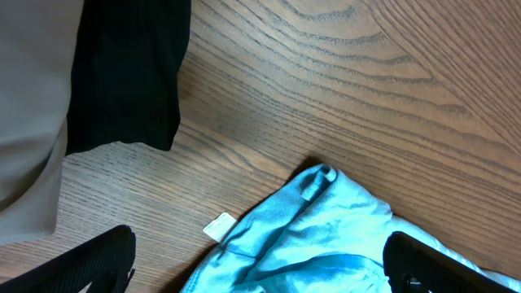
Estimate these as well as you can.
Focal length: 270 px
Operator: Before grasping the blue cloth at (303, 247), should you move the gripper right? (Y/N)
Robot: Y
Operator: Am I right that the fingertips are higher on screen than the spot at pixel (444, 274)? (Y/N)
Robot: Y
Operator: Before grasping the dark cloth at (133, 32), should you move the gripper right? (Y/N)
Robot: N
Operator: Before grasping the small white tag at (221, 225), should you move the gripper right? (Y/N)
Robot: N
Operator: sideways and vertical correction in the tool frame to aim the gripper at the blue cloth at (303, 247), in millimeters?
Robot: Right 35 millimeters, down 96 millimeters
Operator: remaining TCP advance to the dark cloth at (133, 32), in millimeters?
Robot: Approximately 40 millimeters
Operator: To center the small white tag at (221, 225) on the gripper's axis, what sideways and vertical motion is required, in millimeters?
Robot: Left 33 millimeters, down 86 millimeters
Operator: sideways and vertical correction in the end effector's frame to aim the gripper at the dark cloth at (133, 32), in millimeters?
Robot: Left 49 millimeters, up 67 millimeters
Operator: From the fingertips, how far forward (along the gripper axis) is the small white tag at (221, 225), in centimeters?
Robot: Approximately 10.2 centimeters
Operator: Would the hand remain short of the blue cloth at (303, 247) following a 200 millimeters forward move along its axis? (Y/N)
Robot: N
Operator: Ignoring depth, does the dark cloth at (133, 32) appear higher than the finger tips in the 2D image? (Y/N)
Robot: Y
